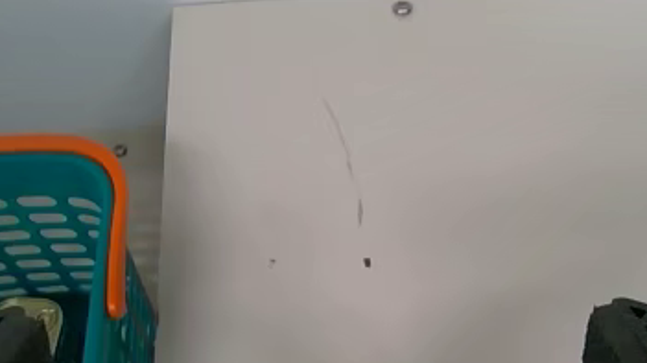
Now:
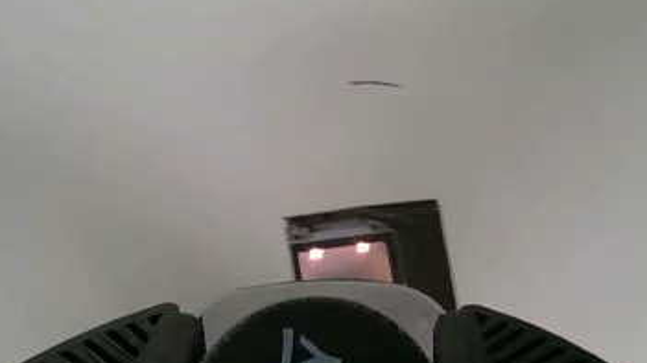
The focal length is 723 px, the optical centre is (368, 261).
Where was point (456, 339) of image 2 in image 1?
on the gripper
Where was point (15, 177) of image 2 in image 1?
out of view
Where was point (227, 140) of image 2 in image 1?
out of view
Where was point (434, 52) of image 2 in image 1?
out of view
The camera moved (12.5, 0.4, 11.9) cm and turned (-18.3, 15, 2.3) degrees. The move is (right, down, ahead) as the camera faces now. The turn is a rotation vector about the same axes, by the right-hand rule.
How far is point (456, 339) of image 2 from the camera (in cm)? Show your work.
Match in image 1: it moves with the camera, so can't triangulate
Depth ≈ 11.2 cm
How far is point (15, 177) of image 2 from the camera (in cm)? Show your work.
Match in image 1: out of view, so can't triangulate
Depth ≈ 28.5 cm
